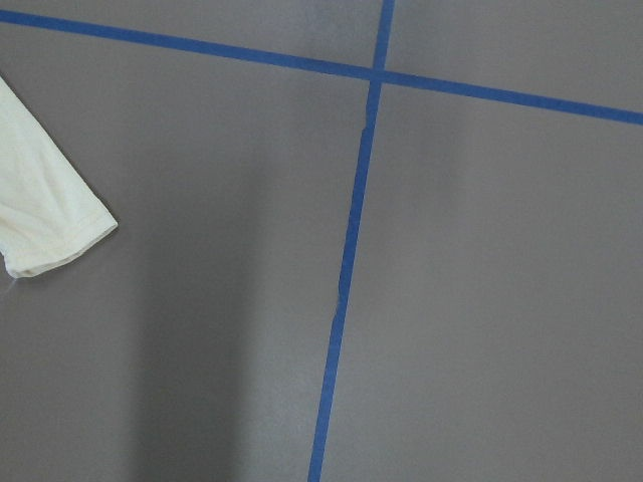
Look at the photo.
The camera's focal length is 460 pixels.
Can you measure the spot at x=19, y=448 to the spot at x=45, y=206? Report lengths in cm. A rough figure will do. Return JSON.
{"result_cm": 20}
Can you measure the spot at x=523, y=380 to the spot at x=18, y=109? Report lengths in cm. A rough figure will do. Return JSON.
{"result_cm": 47}
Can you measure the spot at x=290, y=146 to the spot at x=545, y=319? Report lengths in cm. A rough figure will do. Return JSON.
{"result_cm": 26}
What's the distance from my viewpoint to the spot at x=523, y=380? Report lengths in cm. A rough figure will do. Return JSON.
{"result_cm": 39}
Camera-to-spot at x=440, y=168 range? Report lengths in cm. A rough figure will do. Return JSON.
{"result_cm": 39}
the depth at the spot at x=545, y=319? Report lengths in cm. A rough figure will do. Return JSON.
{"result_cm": 39}
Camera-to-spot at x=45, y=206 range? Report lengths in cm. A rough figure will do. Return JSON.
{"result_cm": 38}
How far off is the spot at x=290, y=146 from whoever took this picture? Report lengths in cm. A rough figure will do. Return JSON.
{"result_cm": 38}
